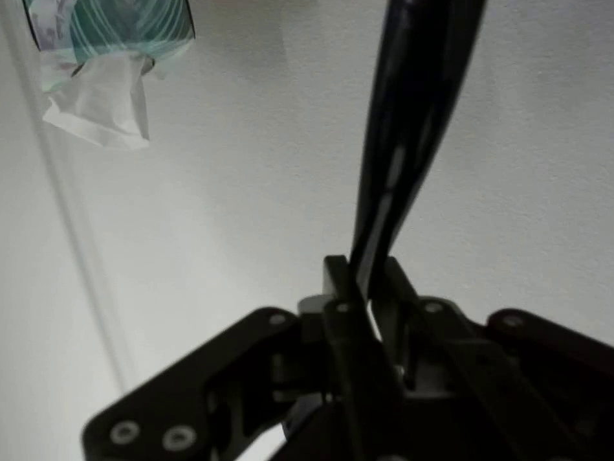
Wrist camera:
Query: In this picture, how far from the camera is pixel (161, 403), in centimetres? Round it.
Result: 9 centimetres.
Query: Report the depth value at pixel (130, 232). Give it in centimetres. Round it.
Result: 70 centimetres.
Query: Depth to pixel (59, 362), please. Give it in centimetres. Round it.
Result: 76 centimetres.
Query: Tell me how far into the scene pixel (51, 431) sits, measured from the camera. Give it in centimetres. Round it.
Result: 80 centimetres.
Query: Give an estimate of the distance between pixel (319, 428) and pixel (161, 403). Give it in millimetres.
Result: 30 millimetres.
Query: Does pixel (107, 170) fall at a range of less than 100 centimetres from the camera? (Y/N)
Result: Y.
